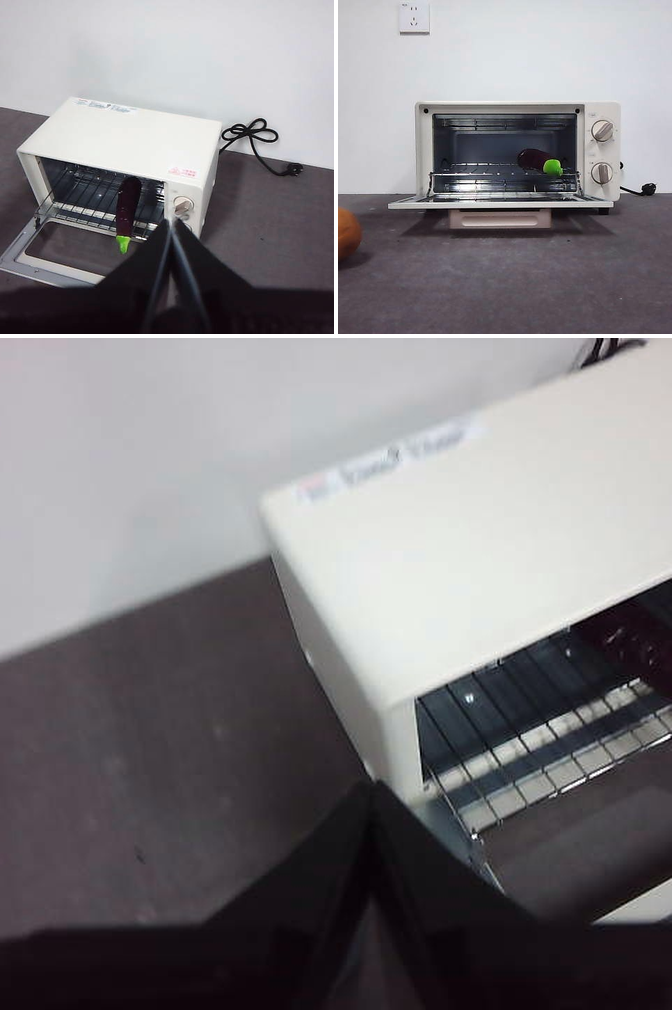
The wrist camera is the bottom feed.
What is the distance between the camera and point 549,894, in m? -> 0.461 m
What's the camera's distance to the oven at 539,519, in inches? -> 15.5 in
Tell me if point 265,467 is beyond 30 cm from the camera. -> yes
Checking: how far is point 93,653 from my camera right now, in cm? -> 68.1 cm
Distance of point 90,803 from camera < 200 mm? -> no
